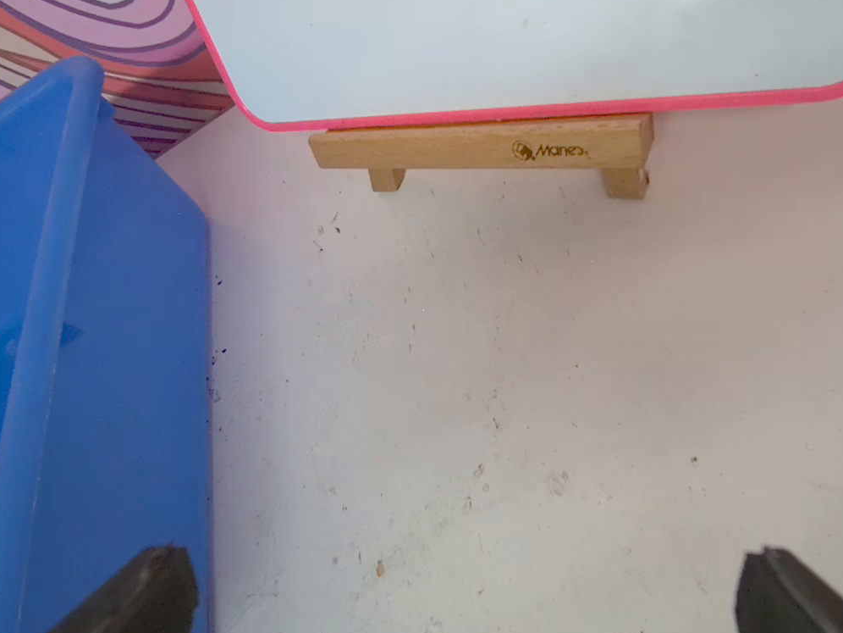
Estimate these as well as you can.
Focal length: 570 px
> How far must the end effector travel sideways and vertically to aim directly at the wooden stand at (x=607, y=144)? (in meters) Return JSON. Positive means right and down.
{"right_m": 0.057, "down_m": -0.016}
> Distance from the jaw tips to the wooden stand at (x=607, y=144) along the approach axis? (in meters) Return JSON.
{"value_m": 0.188}
